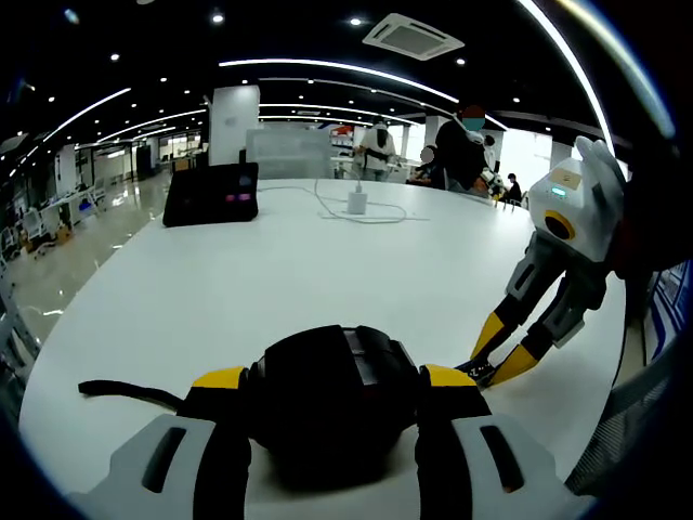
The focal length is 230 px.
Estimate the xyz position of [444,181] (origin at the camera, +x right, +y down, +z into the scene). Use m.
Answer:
(0.658, -0.524, 1.290)

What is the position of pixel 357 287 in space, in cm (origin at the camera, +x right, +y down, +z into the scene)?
(2.0, 2.9, 27.7)

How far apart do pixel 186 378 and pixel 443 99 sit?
5.741 metres

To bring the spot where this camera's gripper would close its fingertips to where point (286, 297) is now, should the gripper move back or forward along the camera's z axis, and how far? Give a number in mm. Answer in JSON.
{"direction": "forward", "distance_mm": 132}

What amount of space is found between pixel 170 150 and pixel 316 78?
3.914 m

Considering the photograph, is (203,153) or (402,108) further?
(402,108)

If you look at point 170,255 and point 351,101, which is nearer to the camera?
point 170,255

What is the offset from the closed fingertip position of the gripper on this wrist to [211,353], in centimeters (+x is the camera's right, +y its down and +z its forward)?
(-11.5, 1.9, 4.9)

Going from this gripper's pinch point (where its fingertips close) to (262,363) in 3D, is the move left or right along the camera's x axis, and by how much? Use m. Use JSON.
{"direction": "left", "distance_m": 0.038}

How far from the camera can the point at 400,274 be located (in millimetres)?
313

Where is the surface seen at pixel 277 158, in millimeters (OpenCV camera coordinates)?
(-315, -522, 1027)

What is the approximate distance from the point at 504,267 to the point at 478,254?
64mm

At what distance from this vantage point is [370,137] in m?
2.341

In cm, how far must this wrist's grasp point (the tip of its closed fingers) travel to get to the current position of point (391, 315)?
12.9

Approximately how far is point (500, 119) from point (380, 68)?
10.584ft

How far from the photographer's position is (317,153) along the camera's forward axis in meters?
1.098

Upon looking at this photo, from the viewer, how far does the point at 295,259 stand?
327 millimetres

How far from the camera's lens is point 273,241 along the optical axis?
37.9cm

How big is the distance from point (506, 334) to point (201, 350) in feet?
0.882

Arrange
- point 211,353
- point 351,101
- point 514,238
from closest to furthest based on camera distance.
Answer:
point 211,353
point 514,238
point 351,101

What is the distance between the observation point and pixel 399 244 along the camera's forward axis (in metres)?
0.410

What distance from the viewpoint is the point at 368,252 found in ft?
1.205

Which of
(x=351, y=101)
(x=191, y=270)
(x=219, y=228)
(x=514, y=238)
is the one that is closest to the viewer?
(x=191, y=270)

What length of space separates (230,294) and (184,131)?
245.48 inches

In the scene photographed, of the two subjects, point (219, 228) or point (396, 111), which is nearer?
point (219, 228)

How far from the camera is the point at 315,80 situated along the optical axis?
344.0 centimetres

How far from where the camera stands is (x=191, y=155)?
4025 millimetres
